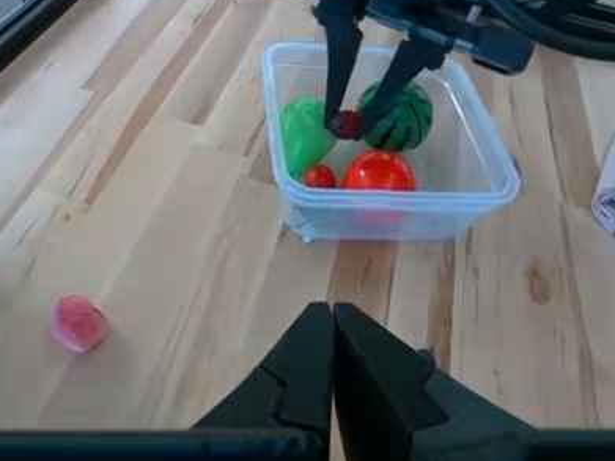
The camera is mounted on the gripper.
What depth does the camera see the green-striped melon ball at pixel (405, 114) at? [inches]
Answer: The green-striped melon ball at pixel (405, 114) sits about 15.7 in away.
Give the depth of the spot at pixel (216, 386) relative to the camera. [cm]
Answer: The depth is 29.2 cm.
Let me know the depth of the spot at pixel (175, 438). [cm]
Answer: Looks like 3.4 cm.
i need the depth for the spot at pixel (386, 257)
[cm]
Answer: I'd say 37.4 cm.
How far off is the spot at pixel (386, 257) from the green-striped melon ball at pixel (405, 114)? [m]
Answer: I get 0.114 m.
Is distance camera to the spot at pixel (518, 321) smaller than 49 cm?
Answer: Yes.
